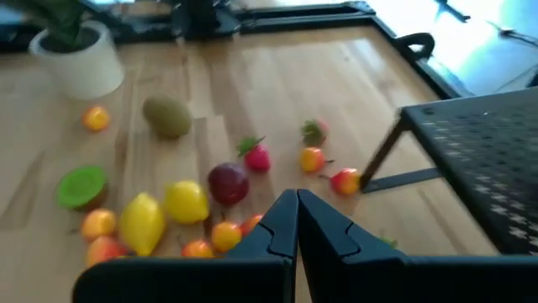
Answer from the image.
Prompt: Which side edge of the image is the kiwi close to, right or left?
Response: left

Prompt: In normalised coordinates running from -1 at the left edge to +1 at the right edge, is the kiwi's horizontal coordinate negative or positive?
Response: negative

